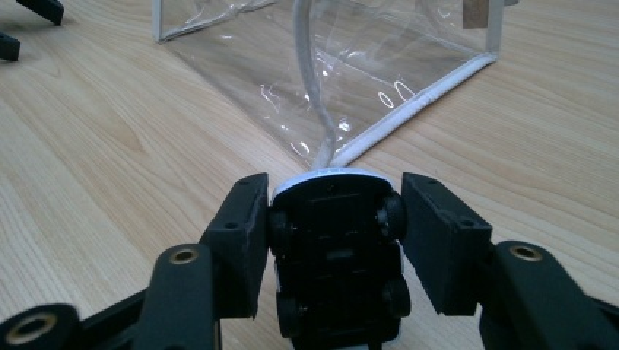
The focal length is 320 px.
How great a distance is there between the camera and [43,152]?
0.211m

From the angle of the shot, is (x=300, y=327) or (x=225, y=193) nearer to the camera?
(x=300, y=327)

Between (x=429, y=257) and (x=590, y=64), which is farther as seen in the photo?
(x=590, y=64)

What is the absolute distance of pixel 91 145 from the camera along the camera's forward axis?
0.214m

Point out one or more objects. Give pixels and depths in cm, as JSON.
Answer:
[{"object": "toy car", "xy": [337, 255], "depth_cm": 8.9}]

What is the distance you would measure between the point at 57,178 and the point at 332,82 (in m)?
0.198

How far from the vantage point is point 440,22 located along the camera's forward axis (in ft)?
0.921

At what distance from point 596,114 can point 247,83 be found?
0.251 metres

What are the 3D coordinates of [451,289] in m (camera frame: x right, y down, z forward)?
(0.033, 0.027, 0.074)

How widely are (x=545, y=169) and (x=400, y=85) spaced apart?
0.112m

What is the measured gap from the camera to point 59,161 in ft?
0.672

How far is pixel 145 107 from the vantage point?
242mm

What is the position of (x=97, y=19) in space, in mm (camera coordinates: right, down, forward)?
(-249, -182, 369)

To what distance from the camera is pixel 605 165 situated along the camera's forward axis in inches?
7.25

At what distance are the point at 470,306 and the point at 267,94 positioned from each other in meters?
0.206

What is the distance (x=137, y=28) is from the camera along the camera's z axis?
0.343 metres

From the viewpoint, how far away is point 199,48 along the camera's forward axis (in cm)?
29.9

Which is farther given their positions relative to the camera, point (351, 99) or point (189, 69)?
point (189, 69)
